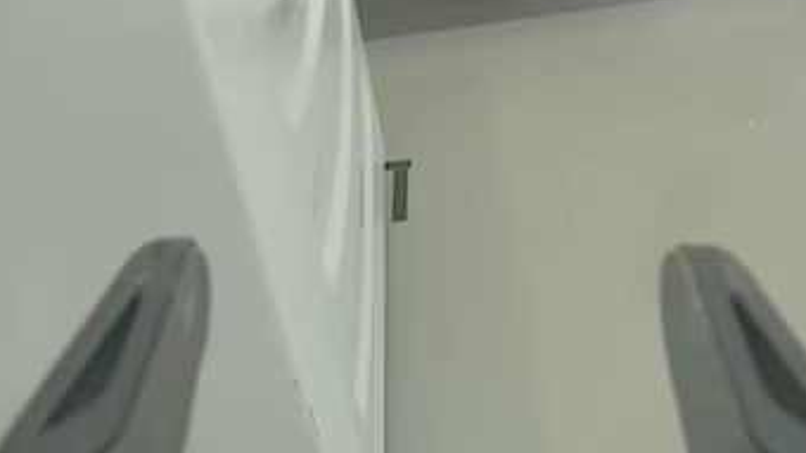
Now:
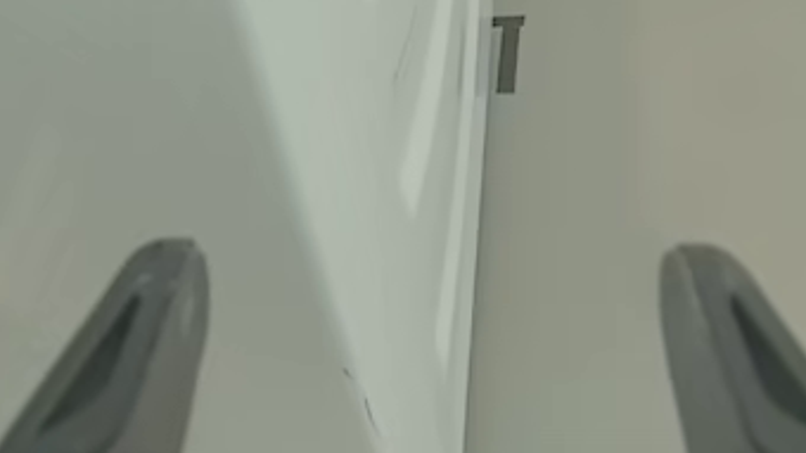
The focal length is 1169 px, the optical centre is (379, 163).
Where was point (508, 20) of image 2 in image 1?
[398, 163]
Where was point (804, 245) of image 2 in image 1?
[643, 320]
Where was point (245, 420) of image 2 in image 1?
[223, 438]
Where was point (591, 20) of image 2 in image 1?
[466, 158]
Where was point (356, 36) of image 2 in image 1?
[288, 158]
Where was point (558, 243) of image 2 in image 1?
[450, 334]
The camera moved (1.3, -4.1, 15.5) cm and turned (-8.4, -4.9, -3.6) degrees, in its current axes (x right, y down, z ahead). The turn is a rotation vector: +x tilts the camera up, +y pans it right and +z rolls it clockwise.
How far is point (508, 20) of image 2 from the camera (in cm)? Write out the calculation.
Match in image 1: (398, 163)
Lens distortion: small
Without the rotation = (398, 163) rotated by (8.4, 4.9, 3.6) degrees = (505, -6)
Parallax in y = -6 - 20 = -26 px
Pixels from centre = -6 - 163 = -169 px
Depth = (focal length * move down - pixels from centre * move ahead) / parallax = (1169 * (-4.1) - (-169) * 15.5) / (-26) = (-4792.9 - (-2619.5)) / (-26) = -2173.4 / (-26) = 83.6 cm
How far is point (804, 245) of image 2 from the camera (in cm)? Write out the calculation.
Match in image 1: (643, 320)
Lens distortion: small
Without the rotation = (643, 320) rotated by (8.4, 4.9, 3.6) degrees = (742, 169)
Parallax in y = 169 - 245 = -76 px
Pixels from centre = 169 - 163 = 6 px
Depth = (focal length * move down - pixels from centre * move ahead) / parallax = (1169 * (-4.1) - 6 * 15.5) / (-76) = (-4792.9 - 93) / (-76) = -4885.9 / (-76) = 64.3 cm
